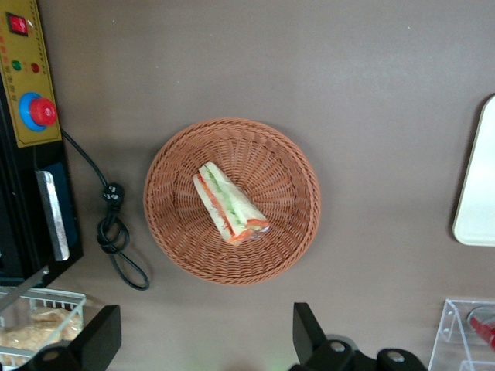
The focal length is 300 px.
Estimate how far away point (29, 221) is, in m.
0.449
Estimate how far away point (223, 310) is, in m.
0.612
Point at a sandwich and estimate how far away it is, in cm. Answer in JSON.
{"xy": [228, 203], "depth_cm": 46.0}
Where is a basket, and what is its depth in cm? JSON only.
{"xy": [174, 231], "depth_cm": 53.7}
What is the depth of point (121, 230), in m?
0.562
